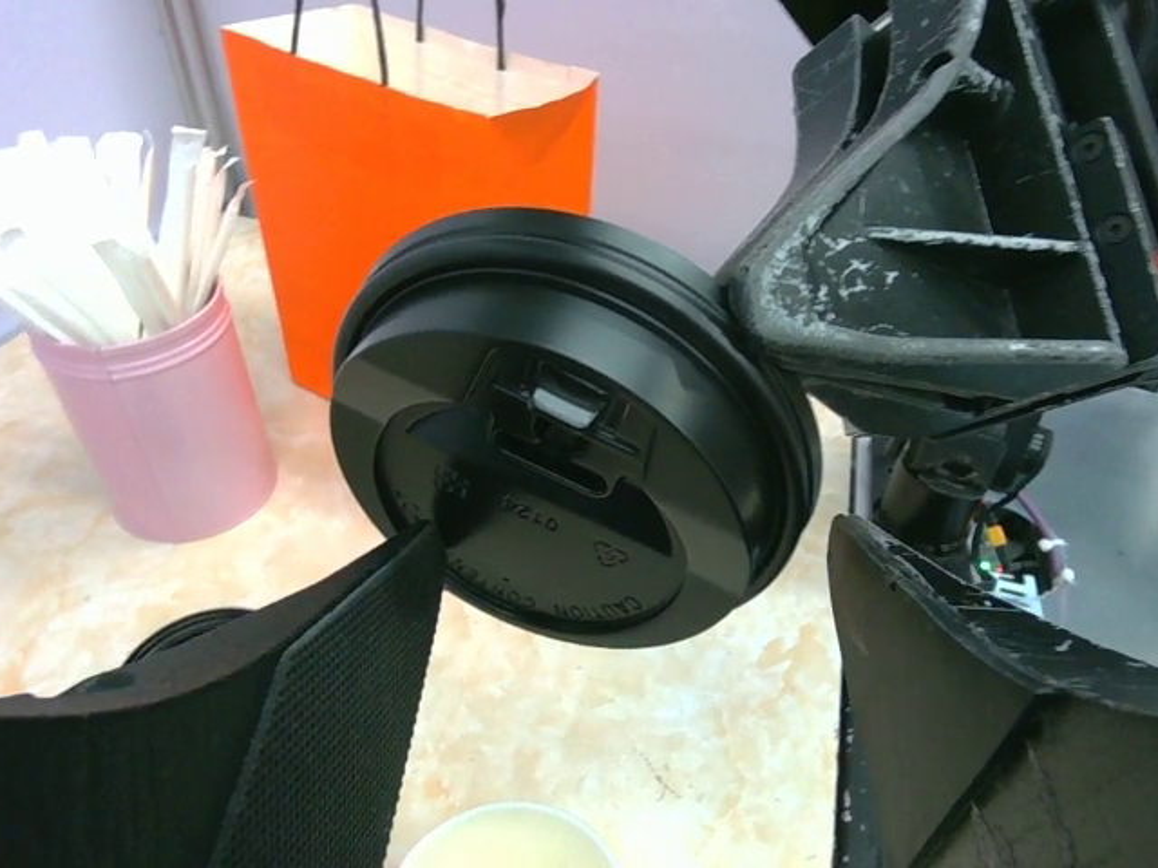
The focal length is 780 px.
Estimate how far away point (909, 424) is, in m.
0.165
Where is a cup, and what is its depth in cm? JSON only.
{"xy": [156, 396], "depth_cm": 44.1}
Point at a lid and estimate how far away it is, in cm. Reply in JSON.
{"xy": [561, 424], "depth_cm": 11.1}
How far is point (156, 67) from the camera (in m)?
0.776
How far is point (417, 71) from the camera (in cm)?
50.7
